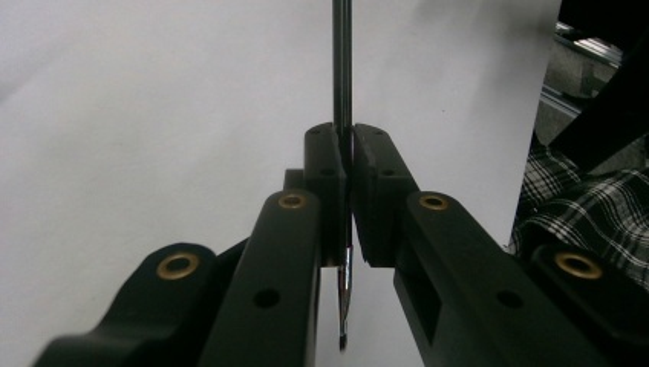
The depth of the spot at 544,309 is 2.0in.
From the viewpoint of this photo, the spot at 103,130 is 7.1in away.
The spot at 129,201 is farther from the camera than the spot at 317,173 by 3.2in.
